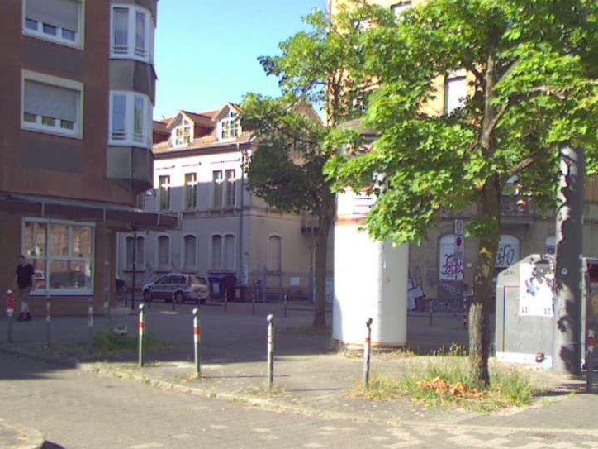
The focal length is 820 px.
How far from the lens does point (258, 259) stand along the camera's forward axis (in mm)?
44637

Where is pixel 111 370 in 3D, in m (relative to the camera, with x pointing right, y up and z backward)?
(-2.79, -2.07, -11.93)

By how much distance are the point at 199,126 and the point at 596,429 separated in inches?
1642

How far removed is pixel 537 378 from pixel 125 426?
20.7ft

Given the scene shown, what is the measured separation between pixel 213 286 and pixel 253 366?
106 ft

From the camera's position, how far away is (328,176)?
1129 cm

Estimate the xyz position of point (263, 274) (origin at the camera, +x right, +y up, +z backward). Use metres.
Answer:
(-1.98, -2.67, -44.94)

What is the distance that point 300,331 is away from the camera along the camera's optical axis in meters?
18.6

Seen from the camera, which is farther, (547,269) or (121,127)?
(121,127)

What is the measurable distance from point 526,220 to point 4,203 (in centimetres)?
2212

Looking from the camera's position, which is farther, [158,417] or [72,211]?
[72,211]

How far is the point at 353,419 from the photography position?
8631 mm

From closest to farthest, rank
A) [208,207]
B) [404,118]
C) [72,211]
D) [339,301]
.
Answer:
1. [404,118]
2. [339,301]
3. [72,211]
4. [208,207]

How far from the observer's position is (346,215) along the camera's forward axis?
14.7 metres

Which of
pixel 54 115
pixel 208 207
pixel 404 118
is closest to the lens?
pixel 404 118

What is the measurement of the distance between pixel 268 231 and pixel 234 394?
35.5 meters

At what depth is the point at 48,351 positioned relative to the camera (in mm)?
13853

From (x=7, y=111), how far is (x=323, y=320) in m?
11.3

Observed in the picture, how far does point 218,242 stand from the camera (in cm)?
4602

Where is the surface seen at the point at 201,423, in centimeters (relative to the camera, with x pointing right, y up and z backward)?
(-100, -196, -824)

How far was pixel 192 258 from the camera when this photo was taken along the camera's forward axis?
1864 inches

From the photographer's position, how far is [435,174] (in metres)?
9.98

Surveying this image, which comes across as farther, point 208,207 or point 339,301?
point 208,207
